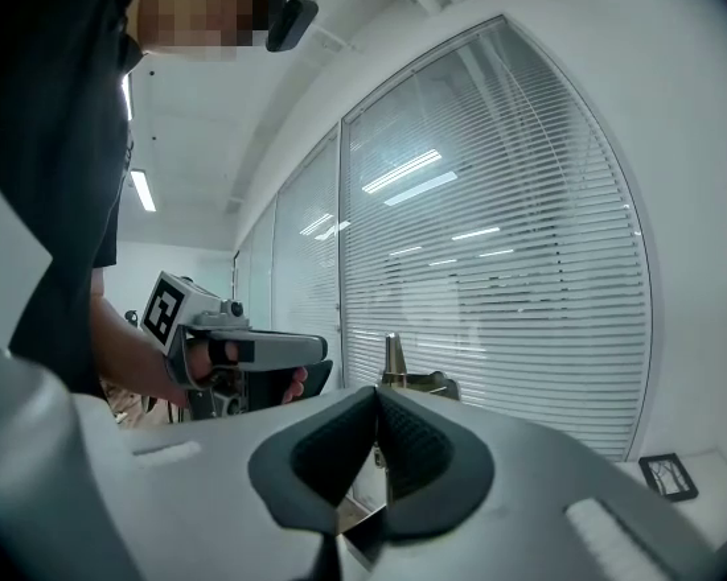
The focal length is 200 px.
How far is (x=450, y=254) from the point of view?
0.591 m

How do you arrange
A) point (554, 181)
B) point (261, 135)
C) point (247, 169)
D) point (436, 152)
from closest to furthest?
point (554, 181) < point (436, 152) < point (261, 135) < point (247, 169)

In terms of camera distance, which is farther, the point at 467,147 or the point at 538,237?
the point at 467,147

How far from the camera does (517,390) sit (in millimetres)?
429

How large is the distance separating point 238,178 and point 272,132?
4.266ft

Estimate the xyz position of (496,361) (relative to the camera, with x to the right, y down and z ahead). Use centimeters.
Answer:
(37.1, 20.4, 48.0)

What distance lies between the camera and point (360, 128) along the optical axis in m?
0.936

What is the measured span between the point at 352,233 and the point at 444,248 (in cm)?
48.1

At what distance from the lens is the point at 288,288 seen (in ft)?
4.782

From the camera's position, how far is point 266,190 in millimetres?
2162

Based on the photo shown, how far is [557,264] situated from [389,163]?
0.745 m

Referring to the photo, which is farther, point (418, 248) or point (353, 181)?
point (353, 181)

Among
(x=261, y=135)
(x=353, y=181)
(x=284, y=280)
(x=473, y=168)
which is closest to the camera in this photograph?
(x=473, y=168)

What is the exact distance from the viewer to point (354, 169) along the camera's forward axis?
94.8 cm

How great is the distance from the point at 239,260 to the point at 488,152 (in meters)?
3.964

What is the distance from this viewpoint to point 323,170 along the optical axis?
3.831ft

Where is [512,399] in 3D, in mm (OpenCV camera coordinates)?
(409, 311, 435)

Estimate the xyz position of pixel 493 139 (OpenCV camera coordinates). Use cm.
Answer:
(40.3, -47.8, 45.8)

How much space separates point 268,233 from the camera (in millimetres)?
1955

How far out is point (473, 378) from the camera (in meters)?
0.525

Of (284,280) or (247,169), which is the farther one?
(247,169)

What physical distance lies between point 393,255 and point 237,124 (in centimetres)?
279.9

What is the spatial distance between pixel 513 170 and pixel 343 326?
90.7cm
